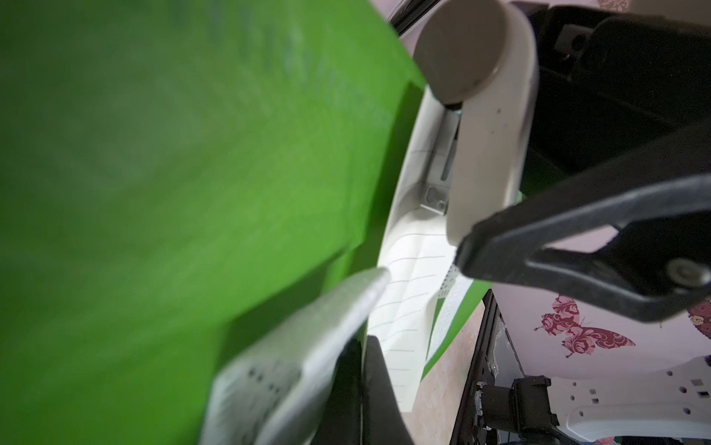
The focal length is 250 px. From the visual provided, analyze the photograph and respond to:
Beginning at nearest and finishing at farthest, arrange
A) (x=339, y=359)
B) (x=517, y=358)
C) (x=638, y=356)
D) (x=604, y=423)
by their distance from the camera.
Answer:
(x=339, y=359), (x=604, y=423), (x=638, y=356), (x=517, y=358)

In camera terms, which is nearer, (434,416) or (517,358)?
(434,416)

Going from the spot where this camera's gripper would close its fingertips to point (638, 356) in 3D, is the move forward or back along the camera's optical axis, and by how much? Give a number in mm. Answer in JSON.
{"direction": "forward", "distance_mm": 526}

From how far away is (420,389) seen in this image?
1.229 feet

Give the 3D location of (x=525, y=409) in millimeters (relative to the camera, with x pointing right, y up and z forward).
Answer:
(281, -301, 412)

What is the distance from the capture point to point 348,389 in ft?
0.227

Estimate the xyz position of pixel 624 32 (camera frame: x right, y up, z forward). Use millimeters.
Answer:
(88, 57, 81)

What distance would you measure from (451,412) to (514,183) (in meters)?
0.486

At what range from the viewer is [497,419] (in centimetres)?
44.1

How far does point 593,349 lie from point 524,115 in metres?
0.917

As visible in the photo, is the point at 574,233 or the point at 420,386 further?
the point at 420,386

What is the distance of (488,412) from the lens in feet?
1.496

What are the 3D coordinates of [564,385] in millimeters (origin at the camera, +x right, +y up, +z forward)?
(325, -248, 388)

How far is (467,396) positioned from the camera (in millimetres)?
478

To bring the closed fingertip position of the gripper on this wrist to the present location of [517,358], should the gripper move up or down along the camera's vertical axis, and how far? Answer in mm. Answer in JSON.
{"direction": "down", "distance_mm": 366}

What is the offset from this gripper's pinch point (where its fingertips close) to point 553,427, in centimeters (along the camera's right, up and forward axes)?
(29.1, -24.3, 27.3)

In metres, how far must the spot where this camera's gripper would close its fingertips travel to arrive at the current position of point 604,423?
0.449

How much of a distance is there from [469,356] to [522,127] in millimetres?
587

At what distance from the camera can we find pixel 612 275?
78mm

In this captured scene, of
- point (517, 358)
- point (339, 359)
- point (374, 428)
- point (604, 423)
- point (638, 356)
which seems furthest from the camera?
point (517, 358)

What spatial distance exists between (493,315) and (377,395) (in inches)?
30.40

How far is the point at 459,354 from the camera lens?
50.3 centimetres

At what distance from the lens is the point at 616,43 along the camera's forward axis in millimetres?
84

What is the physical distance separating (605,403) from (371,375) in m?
0.465

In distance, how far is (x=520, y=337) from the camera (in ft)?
2.509

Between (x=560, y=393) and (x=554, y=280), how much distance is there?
466mm

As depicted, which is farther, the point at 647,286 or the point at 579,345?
the point at 579,345
